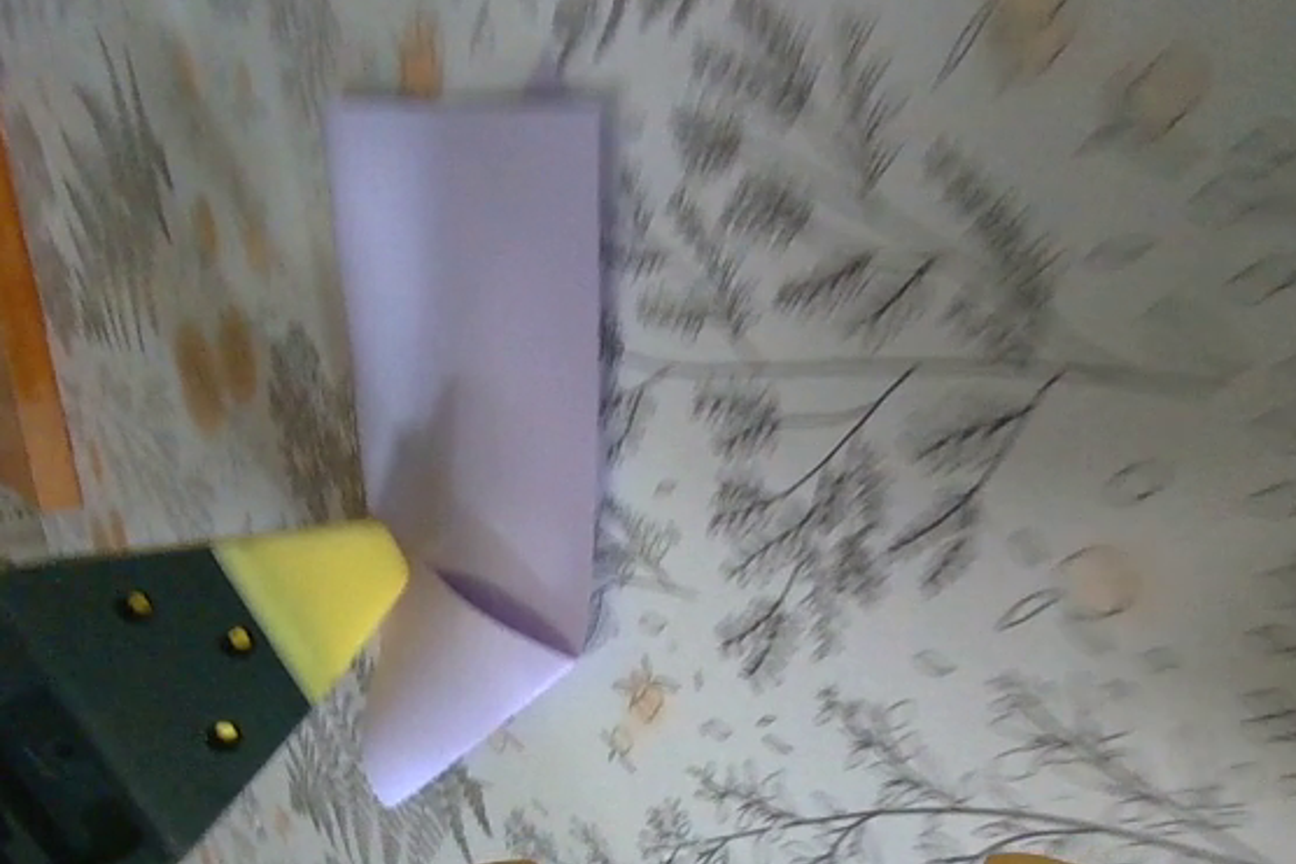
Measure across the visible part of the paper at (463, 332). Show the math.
Real size: about 14.5 cm
Edge pixels: (463, 105), (463, 753)
Size in the image = 753 - 105 = 648 px
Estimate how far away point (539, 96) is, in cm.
16.2
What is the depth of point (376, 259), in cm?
21.2
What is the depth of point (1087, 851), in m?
0.122
